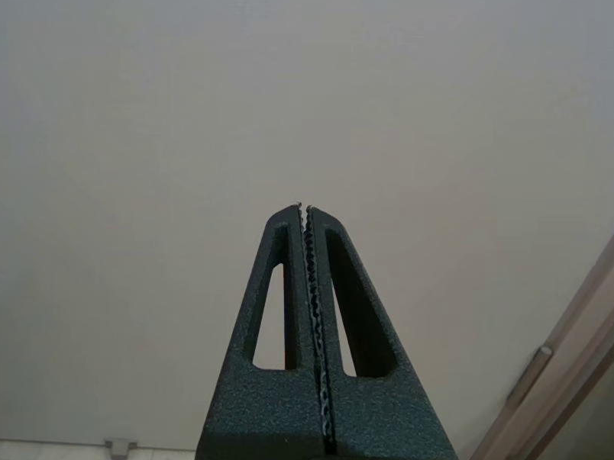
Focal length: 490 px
> So how much further back is the spot at pixel (114, 458) than the plain door @ (145, 164), then? I need it in m. A rough figure will do. Tell me briefly.
Around 0.28 meters deeper.
> Does the gap between the lens and the spot at pixel (9, 287) exceed 0.8 meters? (Y/N)
N
> What's the distance between the plain door @ (145, 164) and the spot at pixel (114, 458)? I need it in m. A rough figure will do. Tell me briefly.
Somewhere around 0.55 meters.
> Seen from the camera, which is farther off, the spot at pixel (476, 335) or the spot at pixel (400, 117)? Tell me briefly.
the spot at pixel (476, 335)
> From this vantage point, how far off is the spot at pixel (420, 54)? I need it in m. A rough figure will do. Tell me briefly.
0.44 meters, roughly.
> distance from camera to the spot at pixel (435, 146)? I need it in m. A rough figure will do. Tell me briefly.
0.49 meters.
> From where this photo was taken, how far away is the spot at pixel (192, 109)? I need it in m. A rough figure will do. Answer in a sentence.
The depth is 0.46 meters.
